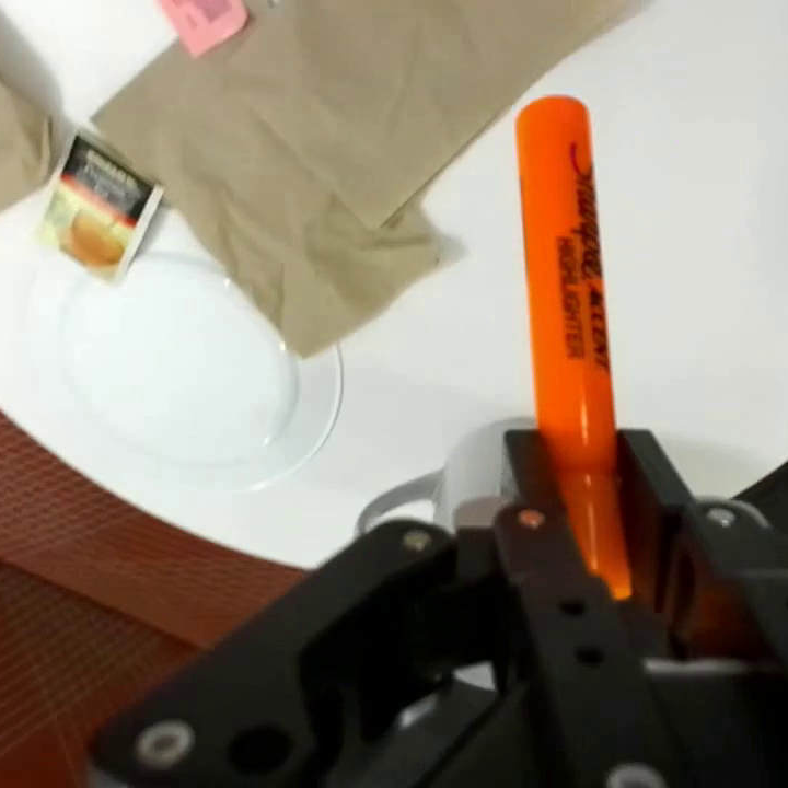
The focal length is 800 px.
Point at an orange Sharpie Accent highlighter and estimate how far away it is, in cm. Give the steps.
Position in the image: (576, 329)
Edge pixels: (531, 354), (608, 346)
Size in pixels = sqrt((608 - 531)^2 + (354 - 346)^2) = 77 px
True size: about 1.6 cm
Distance = focal length * true size / size in pixels = 800 * 1.6 / 77 = 16.6 cm
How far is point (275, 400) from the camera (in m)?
0.468
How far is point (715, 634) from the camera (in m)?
0.107
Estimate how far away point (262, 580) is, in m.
0.936
